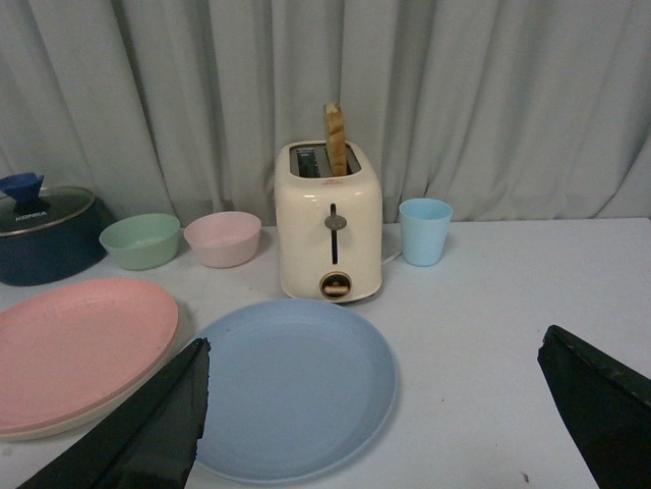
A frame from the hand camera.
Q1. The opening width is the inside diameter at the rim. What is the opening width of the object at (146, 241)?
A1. roughly 0.110 meters

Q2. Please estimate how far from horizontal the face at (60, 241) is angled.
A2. roughly 87 deg

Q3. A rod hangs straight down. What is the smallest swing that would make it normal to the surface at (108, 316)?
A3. roughly 1 deg

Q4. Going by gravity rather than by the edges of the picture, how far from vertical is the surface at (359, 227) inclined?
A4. roughly 4 deg

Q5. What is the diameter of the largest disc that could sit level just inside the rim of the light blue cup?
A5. roughly 0.080 meters

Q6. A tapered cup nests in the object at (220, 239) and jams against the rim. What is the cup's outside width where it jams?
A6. roughly 0.108 meters

